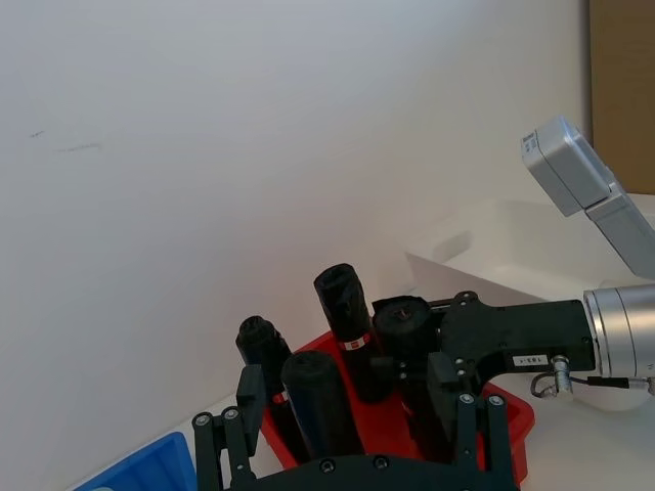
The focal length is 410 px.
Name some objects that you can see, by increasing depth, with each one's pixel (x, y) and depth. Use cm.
1. blue plastic bin: [166, 463]; 39.2 cm
2. red plastic bin: [382, 428]; 42.0 cm
3. brown cardboard box: [622, 32]; 68.3 cm

